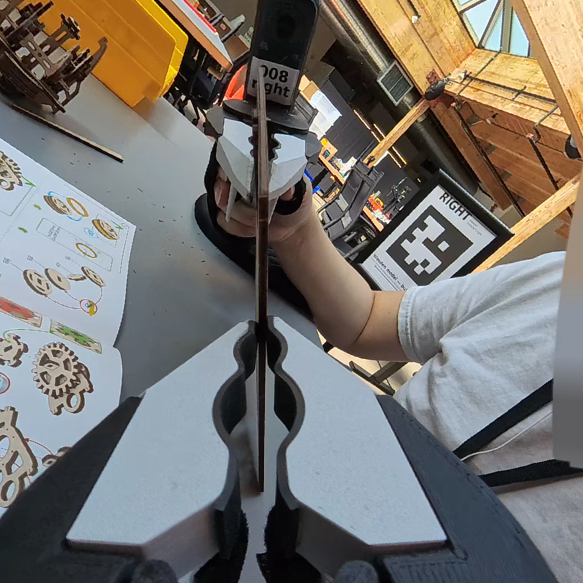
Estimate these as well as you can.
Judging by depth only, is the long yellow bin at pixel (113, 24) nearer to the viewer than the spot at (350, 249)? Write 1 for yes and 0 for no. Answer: 1
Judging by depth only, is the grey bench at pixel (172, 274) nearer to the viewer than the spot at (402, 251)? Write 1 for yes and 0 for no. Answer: 1
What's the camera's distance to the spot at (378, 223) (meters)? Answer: The distance between the lens and the spot at (378, 223) is 3.562 m.
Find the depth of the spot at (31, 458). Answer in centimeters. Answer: The estimated depth of the spot at (31, 458) from the camera is 12.7 cm.
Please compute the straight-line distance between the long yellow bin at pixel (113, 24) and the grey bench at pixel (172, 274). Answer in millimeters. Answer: The grey bench at pixel (172, 274) lies at a distance from the long yellow bin at pixel (113, 24) of about 378 mm.
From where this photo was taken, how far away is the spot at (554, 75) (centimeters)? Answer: The distance from the camera to the spot at (554, 75) is 458.2 cm.
